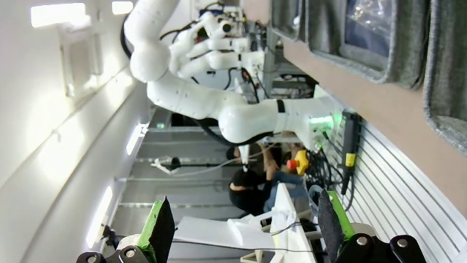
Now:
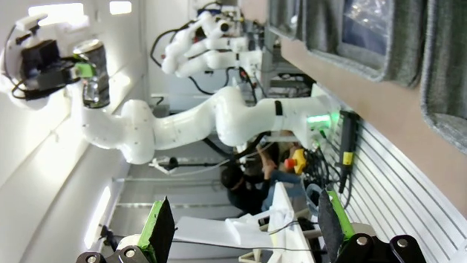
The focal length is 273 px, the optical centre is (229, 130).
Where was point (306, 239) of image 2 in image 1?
[308, 240]
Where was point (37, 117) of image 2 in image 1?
[39, 116]
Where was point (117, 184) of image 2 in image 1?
[119, 184]
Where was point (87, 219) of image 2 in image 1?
[89, 219]
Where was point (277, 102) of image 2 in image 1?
[279, 103]
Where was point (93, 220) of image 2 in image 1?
[94, 220]
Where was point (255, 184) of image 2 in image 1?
[257, 185]
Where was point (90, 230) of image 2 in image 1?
[92, 230]
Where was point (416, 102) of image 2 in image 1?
[419, 104]
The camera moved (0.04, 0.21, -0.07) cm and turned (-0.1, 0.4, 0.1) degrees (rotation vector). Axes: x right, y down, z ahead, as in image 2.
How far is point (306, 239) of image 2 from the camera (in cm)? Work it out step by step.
Match in image 1: (308, 240)
Lens distortion: too large to triangulate
Depth ≈ 91.5 cm
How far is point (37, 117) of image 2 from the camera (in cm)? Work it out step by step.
Match in image 1: (39, 116)
Lens distortion: too large to triangulate
Depth ≈ 190.8 cm
